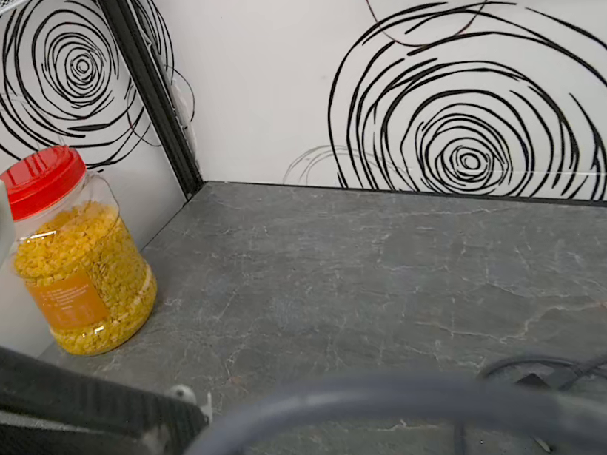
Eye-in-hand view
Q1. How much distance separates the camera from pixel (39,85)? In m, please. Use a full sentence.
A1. In camera coordinates, pixel (39,85) has a depth of 0.605m.

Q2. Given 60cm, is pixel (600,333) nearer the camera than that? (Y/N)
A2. Y

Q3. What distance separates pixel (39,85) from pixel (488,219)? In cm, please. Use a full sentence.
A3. In the real scene, pixel (39,85) and pixel (488,219) are separated by 56.4cm, point to point.

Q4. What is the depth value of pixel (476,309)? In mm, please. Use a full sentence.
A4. The z-distance from the camera to pixel (476,309) is 474mm.

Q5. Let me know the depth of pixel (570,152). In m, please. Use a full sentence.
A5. The z-distance from the camera to pixel (570,152) is 0.562m.

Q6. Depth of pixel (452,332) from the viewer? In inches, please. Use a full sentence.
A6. From the viewpoint of this photo, pixel (452,332) is 18.2in away.

